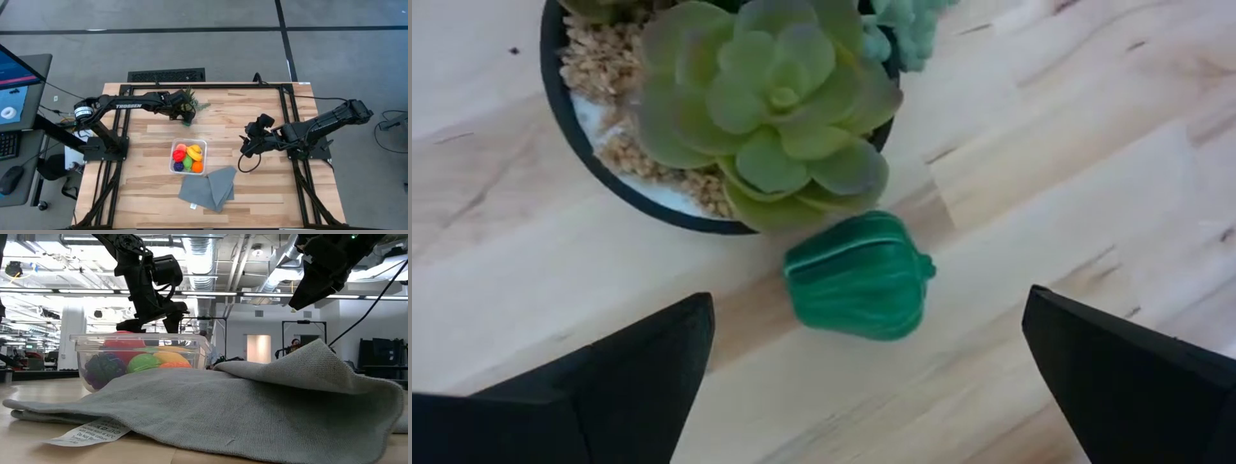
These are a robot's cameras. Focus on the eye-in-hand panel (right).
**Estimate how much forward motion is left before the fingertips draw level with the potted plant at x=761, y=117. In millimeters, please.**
Still 9 mm.

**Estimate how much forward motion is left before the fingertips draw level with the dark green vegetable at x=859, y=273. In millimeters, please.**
Still 41 mm.

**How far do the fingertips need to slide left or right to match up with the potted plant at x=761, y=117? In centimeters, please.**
Just about 2.6 cm left.

